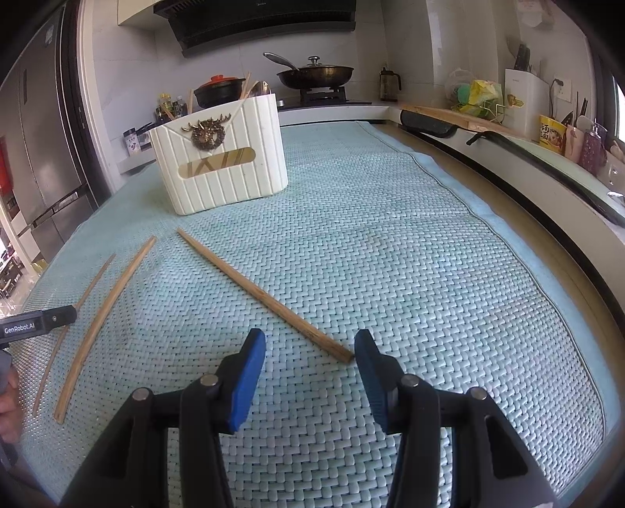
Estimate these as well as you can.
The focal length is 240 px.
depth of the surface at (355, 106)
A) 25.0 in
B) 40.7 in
A)

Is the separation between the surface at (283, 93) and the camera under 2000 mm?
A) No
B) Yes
B)

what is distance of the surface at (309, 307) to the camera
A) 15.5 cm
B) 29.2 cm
A)

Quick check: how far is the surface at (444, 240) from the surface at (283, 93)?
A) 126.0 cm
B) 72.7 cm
A)

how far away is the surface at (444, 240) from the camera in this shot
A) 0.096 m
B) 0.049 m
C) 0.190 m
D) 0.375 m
C)

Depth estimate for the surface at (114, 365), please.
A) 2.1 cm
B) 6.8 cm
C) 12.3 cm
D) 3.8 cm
C)

